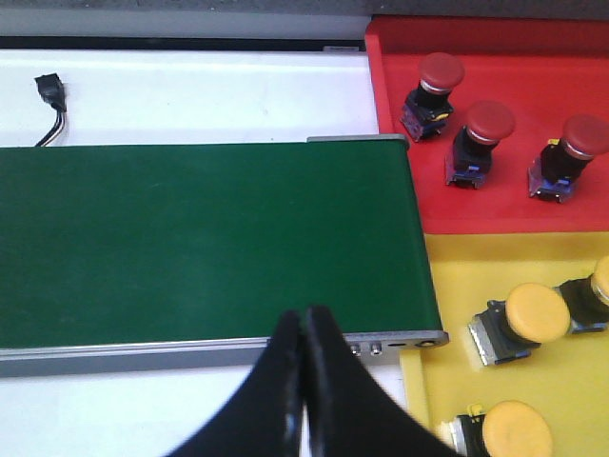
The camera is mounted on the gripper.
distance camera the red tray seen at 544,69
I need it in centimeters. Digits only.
50.2
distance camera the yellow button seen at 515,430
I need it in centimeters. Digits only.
25.8
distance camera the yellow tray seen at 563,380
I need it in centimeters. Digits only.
34.3
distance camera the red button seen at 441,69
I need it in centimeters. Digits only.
39.0
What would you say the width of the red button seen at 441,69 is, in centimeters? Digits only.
3.6
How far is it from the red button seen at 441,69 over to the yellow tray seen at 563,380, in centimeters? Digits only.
25.6
